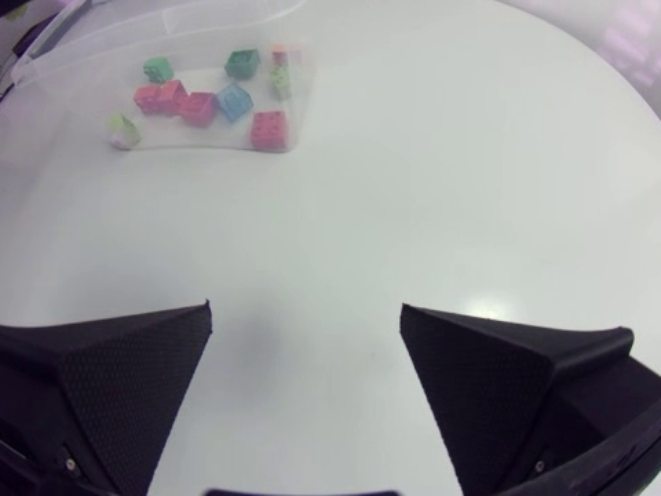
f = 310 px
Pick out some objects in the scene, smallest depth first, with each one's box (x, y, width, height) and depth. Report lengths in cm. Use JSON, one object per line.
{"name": "green cube", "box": [224, 50, 36, 30], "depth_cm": 18.2}
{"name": "green cube", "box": [143, 56, 31, 28], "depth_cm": 18.7}
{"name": "clear plastic bin", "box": [11, 0, 303, 152], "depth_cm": 19.0}
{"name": "green cube", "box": [270, 66, 21, 33], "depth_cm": 19.1}
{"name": "red cube", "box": [157, 80, 30, 37], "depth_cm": 21.9}
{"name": "red cube", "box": [134, 85, 26, 29], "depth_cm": 22.2}
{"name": "blue cube", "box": [216, 84, 37, 39], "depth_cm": 22.4}
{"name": "red cube", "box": [179, 92, 39, 36], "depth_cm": 23.9}
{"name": "red cube", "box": [251, 112, 37, 40], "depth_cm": 26.3}

